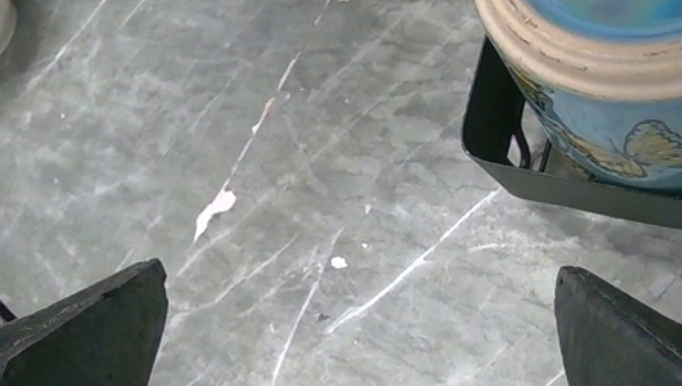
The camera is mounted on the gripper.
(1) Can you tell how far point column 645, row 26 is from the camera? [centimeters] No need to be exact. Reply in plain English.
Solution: The distance from the camera to point column 645, row 26 is 13 centimeters.
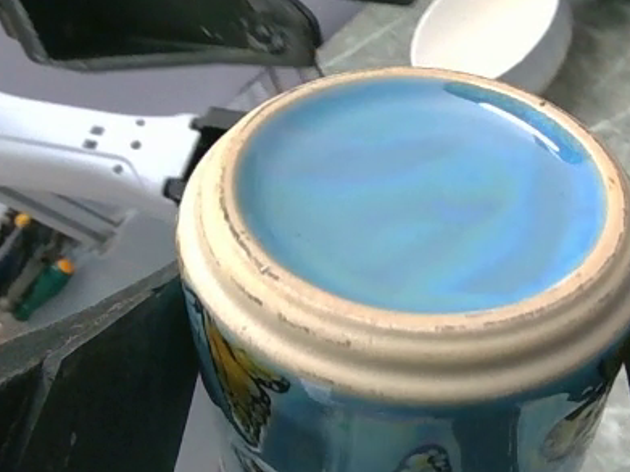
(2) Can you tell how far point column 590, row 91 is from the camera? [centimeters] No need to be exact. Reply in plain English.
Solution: The distance from the camera to point column 590, row 91 is 45 centimeters.
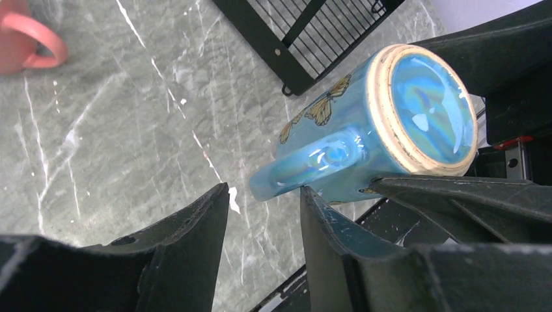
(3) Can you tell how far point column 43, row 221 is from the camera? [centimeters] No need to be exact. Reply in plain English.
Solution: The distance from the camera to point column 43, row 221 is 26 centimeters.
